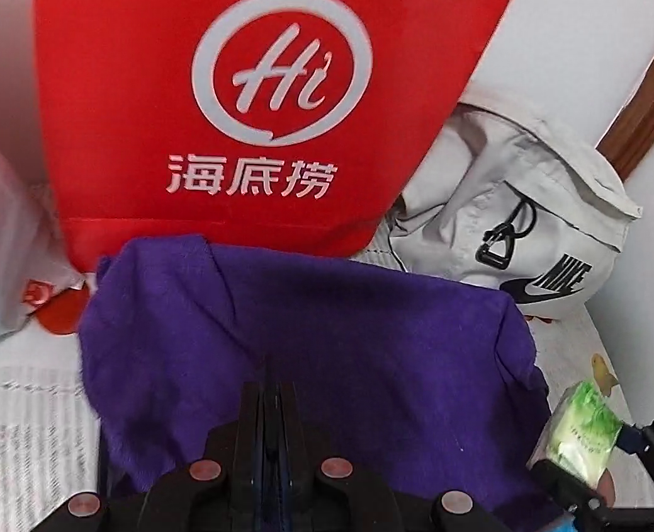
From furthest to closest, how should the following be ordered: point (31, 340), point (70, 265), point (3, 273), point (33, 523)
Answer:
point (70, 265), point (31, 340), point (3, 273), point (33, 523)

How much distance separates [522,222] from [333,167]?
17.1 centimetres

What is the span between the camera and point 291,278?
25.7cm

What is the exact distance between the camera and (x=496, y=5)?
0.160m

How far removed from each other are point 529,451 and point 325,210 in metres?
0.259

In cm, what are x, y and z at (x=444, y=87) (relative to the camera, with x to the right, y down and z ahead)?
(7.0, -10.2, 19.8)

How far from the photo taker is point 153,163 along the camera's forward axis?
178mm

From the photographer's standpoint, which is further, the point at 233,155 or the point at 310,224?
the point at 310,224

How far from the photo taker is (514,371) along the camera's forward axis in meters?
0.301

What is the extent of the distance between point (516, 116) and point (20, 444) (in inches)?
14.62

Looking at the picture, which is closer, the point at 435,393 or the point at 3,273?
the point at 3,273

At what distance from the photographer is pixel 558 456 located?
0.581 feet

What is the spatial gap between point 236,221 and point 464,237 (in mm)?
179

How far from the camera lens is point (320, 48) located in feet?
0.513

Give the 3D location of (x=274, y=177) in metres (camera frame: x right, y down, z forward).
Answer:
(-0.029, -0.050, 0.213)

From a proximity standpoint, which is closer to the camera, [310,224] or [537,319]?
[310,224]

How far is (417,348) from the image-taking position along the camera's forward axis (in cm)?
29.4

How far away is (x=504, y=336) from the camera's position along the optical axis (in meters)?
0.321

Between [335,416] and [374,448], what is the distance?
3.4 cm

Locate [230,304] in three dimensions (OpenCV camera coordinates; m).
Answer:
(-0.061, 0.024, 0.238)

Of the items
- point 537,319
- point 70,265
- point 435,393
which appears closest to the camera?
point 70,265

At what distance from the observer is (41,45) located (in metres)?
0.106

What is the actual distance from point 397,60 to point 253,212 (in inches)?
4.82
